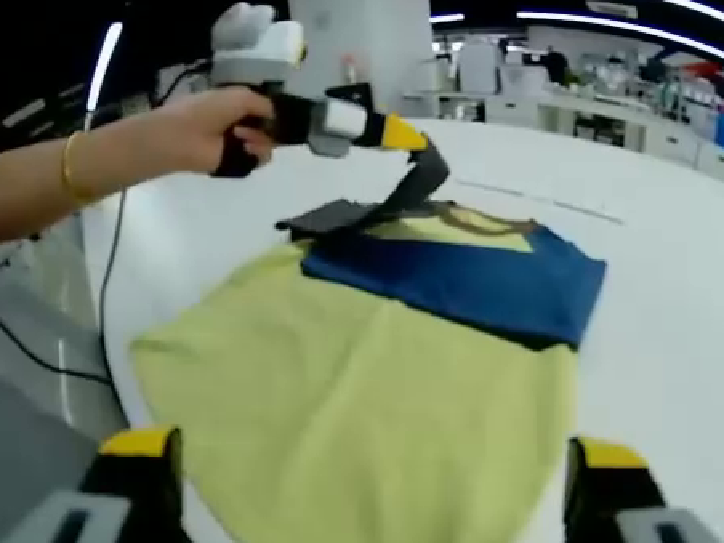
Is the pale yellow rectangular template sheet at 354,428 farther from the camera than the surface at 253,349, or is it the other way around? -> the surface at 253,349
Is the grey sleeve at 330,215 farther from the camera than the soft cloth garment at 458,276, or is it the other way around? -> the grey sleeve
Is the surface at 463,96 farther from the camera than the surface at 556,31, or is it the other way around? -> the surface at 556,31
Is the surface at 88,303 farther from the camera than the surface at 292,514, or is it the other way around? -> the surface at 88,303
